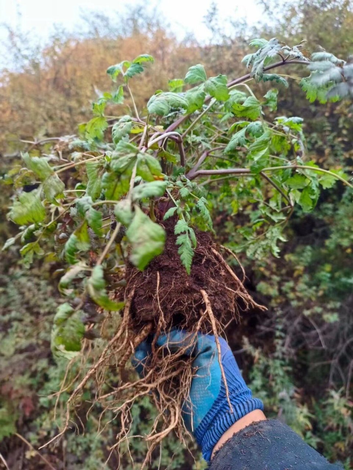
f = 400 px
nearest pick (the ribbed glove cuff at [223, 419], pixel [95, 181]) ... Pixel [95, 181].
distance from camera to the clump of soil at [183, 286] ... 49.3 cm.
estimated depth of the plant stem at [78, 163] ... 42.1 cm.
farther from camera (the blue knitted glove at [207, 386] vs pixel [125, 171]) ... The blue knitted glove at [207, 386].
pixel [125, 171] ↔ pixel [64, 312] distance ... 13.6 cm.
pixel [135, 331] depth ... 53.1 cm.
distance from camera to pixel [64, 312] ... 35.8 cm.
